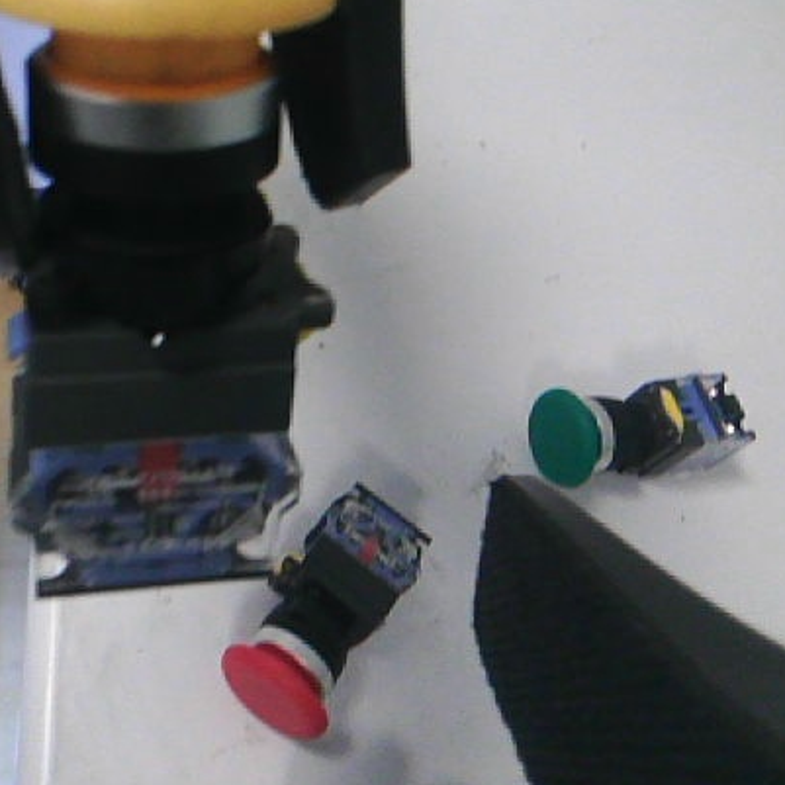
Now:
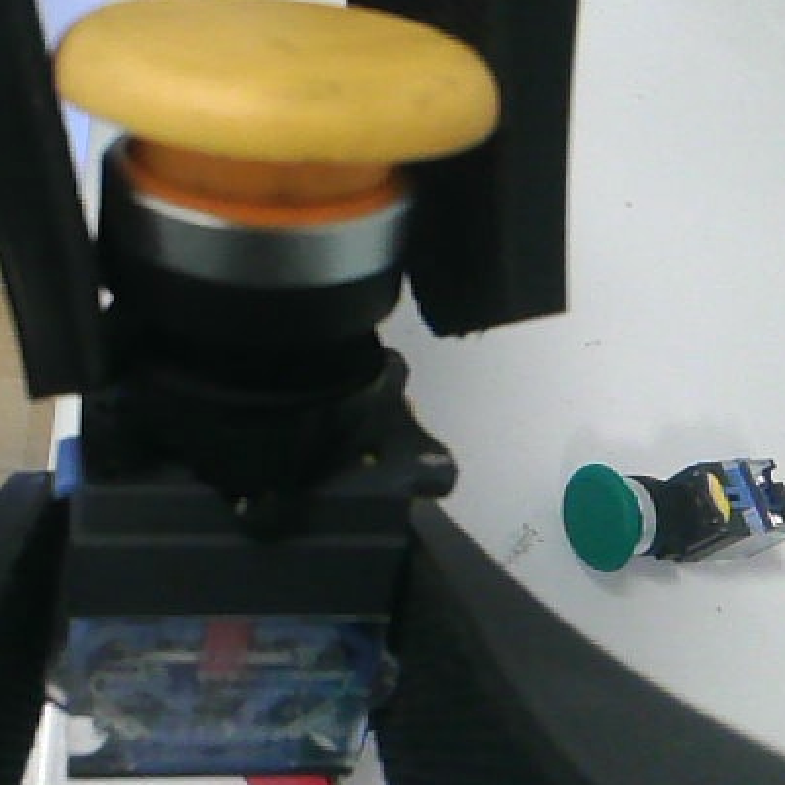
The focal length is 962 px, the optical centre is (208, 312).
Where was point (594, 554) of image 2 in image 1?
[558, 473]
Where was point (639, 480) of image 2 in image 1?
[598, 401]
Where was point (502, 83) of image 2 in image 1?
out of view
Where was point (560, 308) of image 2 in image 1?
[406, 164]
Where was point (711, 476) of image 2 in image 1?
[665, 391]
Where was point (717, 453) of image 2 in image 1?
[673, 371]
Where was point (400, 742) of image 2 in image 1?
on the gripper
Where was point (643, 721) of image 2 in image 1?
on the gripper
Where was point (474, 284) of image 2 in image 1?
[340, 153]
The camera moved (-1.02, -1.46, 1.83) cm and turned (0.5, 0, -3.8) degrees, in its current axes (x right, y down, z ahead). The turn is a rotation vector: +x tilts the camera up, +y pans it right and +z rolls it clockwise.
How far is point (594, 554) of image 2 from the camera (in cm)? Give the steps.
In image 1: (558, 473)
Lens distortion: small
Without the rotation = (558, 473) rotated by (-0.5, 0, 3.8) degrees = (547, 505)
Parallax in y = 505 − 554 = -49 px
Pixels from centre = 505 − 312 = 193 px
Depth = (focal length × move down − pixels from centre × move ahead) ÷ parallax = (962 × (-1.46) − 193 × 1.83) ÷ (-49) = (-1404.52 − 353.19) ÷ (-49) = -1757.71 ÷ (-49) = 35.9 cm
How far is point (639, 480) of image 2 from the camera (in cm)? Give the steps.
In image 1: (598, 401)
Lens distortion: small
Without the rotation = (598, 401) rotated by (-0.5, 0, 3.8) degrees = (591, 435)
Parallax in x = 591 − 639 = -48 px
Pixels from centre = 591 − 208 = 383 px
Depth = (focal length × move right − pixels from centre × move ahead) ÷ parallax = (962 × (-1.02) − 383 × 1.83) ÷ (-48) = (-981.24 − 700.89) ÷ (-48) = -1682.13 ÷ (-48) = 35.0 cm
